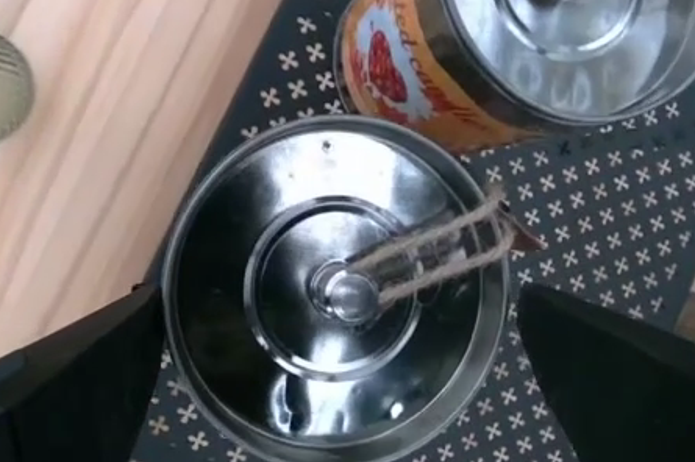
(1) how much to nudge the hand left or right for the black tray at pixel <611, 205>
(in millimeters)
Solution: For the fingers to line up with the black tray at pixel <611, 205>, the hand should shift 124 millimeters right.
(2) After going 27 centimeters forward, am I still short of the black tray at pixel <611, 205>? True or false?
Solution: False
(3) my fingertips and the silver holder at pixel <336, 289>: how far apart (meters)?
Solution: The distance separating the silver holder at pixel <336, 289> from the fingertips is 0.007 meters.
